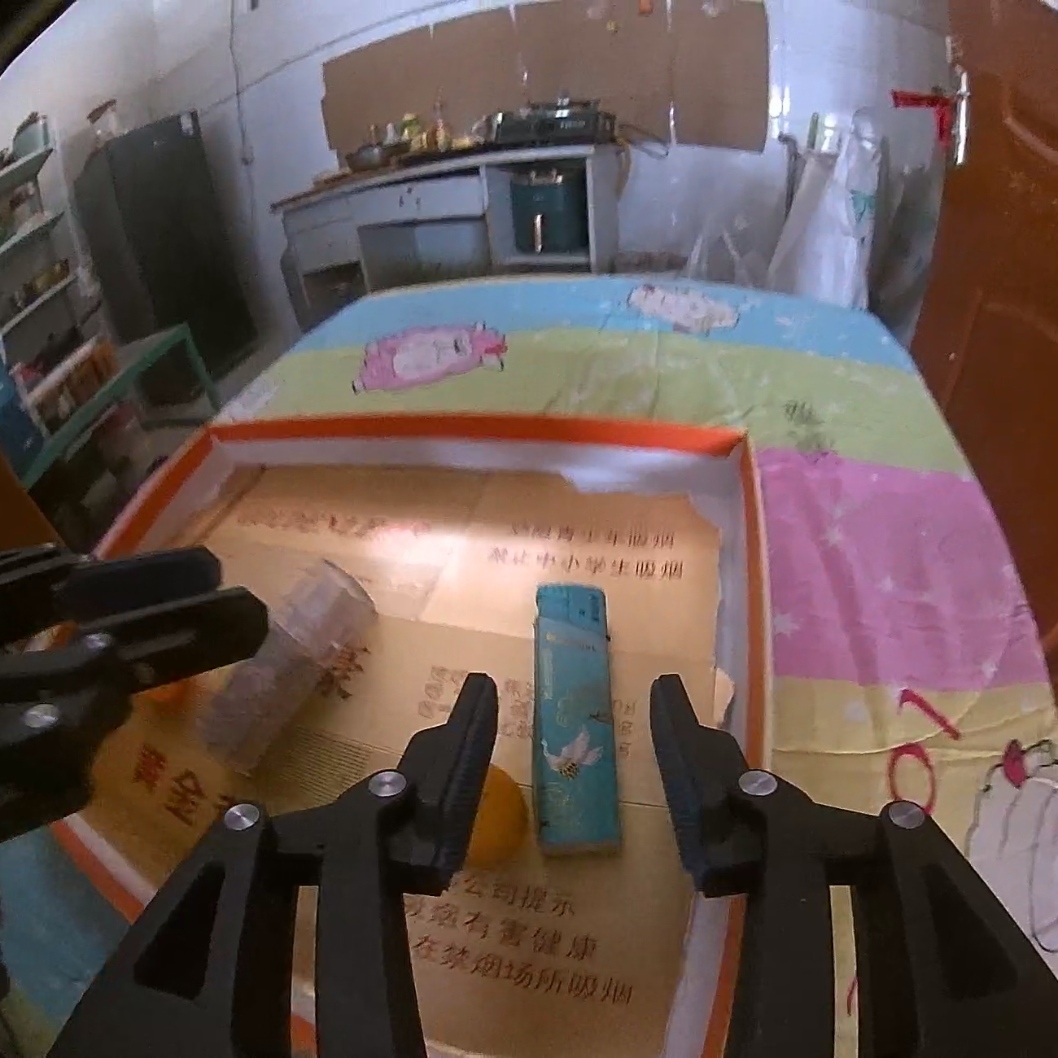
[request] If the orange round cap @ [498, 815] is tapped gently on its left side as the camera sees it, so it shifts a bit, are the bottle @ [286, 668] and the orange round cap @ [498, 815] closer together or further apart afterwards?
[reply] further apart
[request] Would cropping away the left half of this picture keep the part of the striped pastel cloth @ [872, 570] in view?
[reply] yes
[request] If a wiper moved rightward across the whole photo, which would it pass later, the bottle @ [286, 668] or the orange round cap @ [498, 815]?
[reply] the orange round cap
